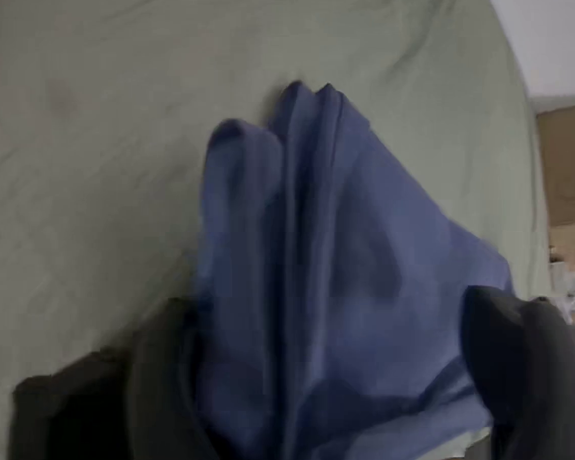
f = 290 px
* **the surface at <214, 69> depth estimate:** 89 millimeters
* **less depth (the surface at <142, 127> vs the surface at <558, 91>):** the surface at <142, 127>
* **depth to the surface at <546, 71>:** 683 millimeters
